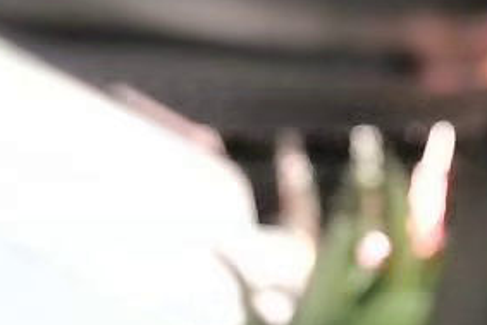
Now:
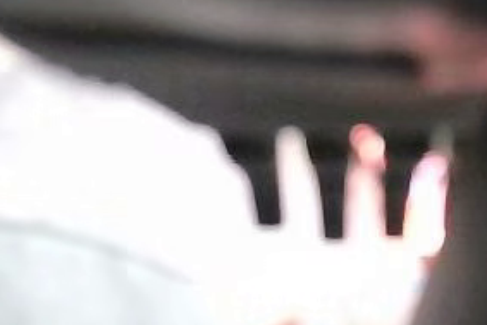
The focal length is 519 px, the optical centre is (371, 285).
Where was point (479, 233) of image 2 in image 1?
on the gripper
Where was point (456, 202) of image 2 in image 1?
on the gripper
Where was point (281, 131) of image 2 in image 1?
on the gripper
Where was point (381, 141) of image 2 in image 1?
out of view
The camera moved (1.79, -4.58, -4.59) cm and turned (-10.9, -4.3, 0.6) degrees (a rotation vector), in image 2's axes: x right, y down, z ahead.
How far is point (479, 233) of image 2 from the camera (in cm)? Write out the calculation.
Match in image 1: it moves with the camera, so can't triangulate
Depth by eye ≈ 6.3 cm
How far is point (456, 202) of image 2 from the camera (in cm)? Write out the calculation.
Match in image 1: it moves with the camera, so can't triangulate
Depth by eye ≈ 6.8 cm
